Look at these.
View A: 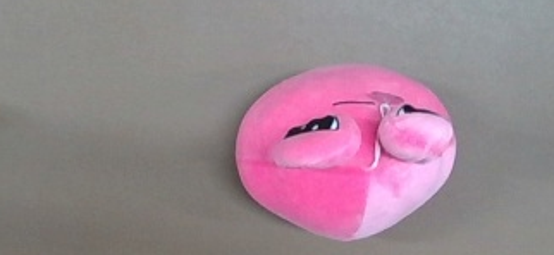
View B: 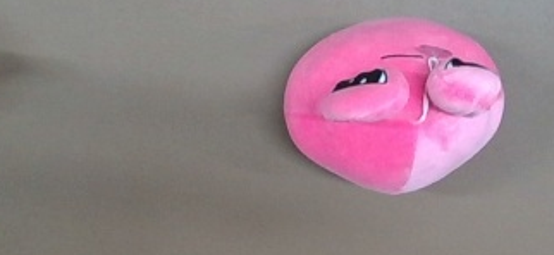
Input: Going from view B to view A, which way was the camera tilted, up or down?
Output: up
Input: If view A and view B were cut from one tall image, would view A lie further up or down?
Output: up
